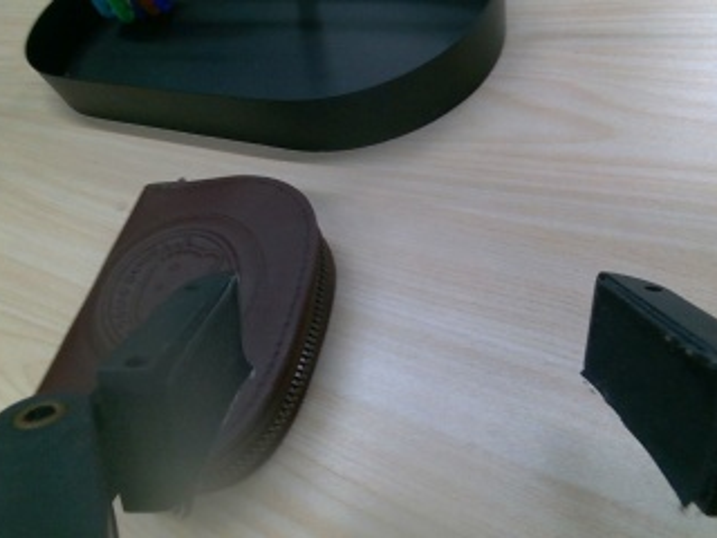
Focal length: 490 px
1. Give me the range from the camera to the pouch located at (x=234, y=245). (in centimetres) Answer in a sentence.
That's 16.8 centimetres.
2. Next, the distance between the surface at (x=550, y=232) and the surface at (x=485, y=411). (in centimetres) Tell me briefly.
About 6.8 centimetres.
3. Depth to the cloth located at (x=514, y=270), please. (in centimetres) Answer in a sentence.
The camera can't see the cloth from here.
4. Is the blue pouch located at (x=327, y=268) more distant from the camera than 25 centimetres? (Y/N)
I can't find the blue pouch in this picture.
